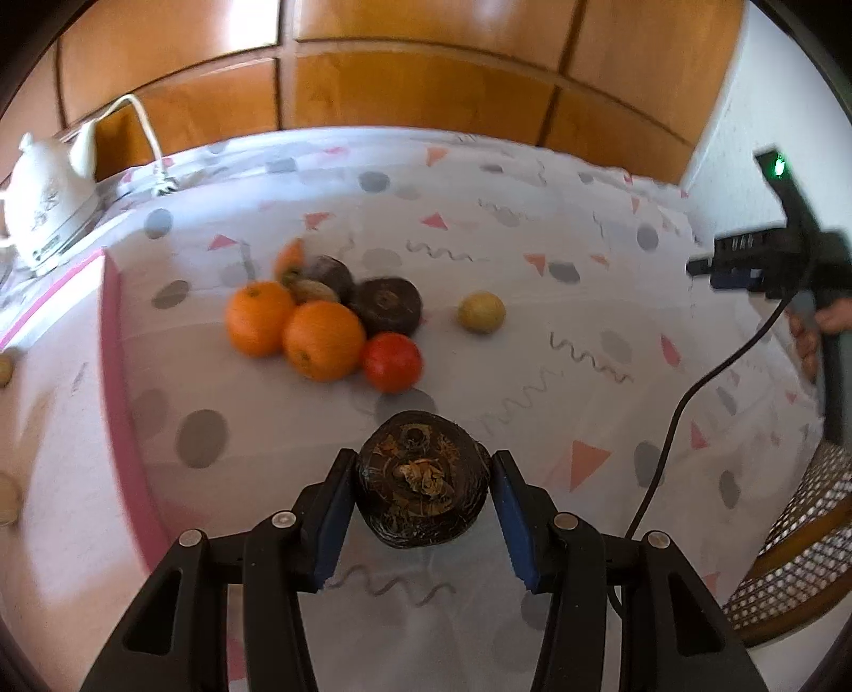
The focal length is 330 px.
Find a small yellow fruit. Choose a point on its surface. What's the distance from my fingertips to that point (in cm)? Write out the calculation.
Where the fingertips would meet: at (422, 456), depth ≈ 13.1 cm
Small yellow fruit: at (480, 311), depth ≈ 18.5 cm
Forward = object depth - fingertip depth = 18.5 - 13.1 = 5.4 cm
Right of the fingertips ≈ 3.3 cm
Down from the fingertips ≈ -6.9 cm
Total distance = √(forward² + right² + down²) = √(5.4² + 3.3² + (-6.9)²) = 9.4 cm
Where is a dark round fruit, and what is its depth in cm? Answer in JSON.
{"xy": [421, 474], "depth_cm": 9.6}
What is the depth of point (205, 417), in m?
0.14
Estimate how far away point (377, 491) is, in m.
0.10
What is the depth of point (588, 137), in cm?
39.4
